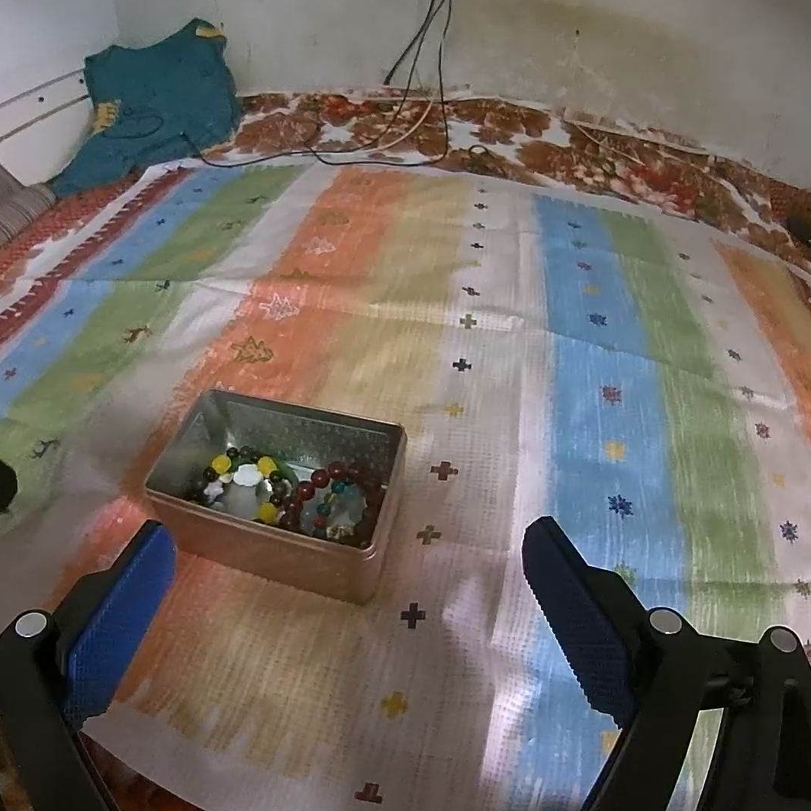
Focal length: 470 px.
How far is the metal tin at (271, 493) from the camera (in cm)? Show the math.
Actual size ≈ 11.0 cm
Edge pixels: (252, 573), (293, 404)
Apparent size = √((293 - 252)² + (573 - 404)²) = 174 px
Depth = focal length × actual size / apparent size = 470 × 11.0 / 174 = 29.7 cm
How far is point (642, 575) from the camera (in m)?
0.264
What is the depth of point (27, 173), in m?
0.806
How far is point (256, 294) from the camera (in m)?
0.486
